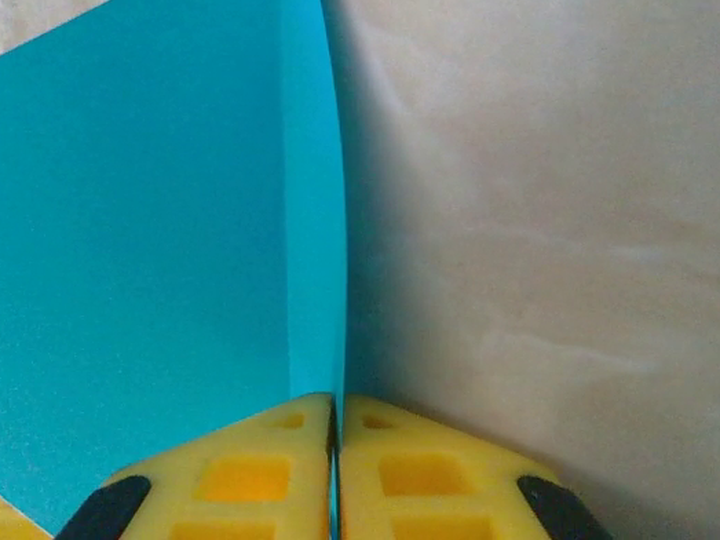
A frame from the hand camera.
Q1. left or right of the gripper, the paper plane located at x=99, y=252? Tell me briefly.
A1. From the hand's current position, the paper plane located at x=99, y=252 is to the left.

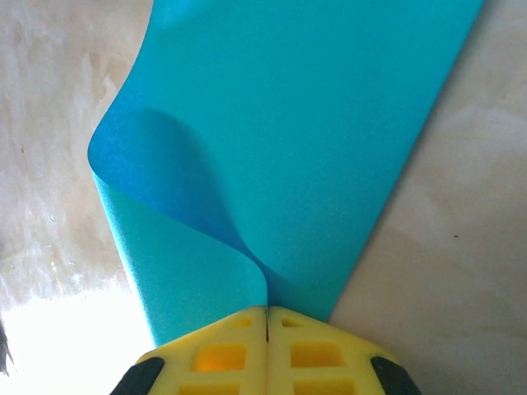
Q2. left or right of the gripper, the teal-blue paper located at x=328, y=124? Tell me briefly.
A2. From the hand's current position, the teal-blue paper located at x=328, y=124 is to the right.

